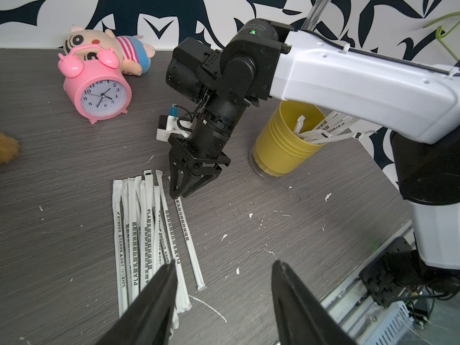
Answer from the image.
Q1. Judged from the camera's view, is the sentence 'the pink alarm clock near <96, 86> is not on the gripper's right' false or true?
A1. True

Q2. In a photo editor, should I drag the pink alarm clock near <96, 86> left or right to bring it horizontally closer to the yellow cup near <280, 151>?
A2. Right

